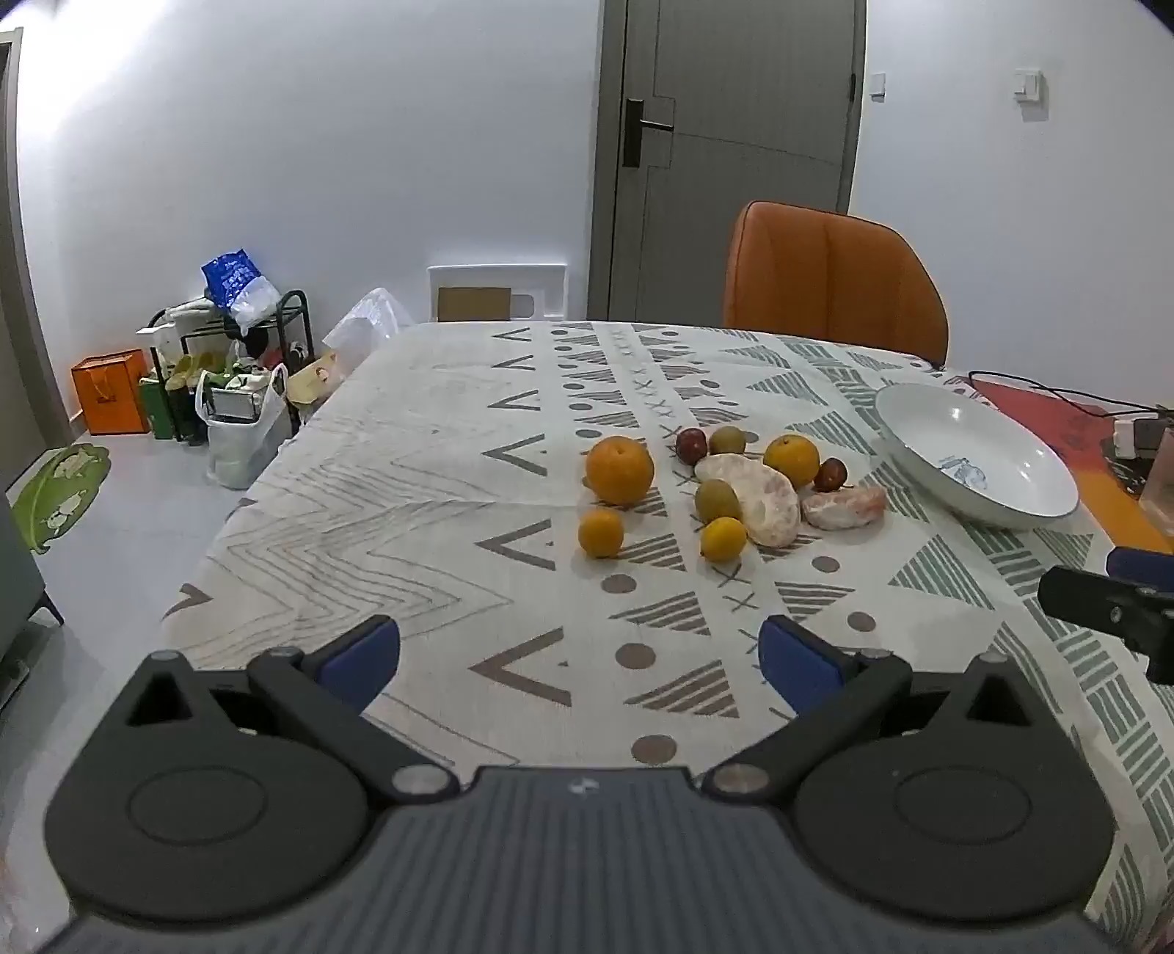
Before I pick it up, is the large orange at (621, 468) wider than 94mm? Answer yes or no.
no

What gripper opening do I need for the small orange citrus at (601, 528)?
About 24mm.

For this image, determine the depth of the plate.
It's about 407mm away.

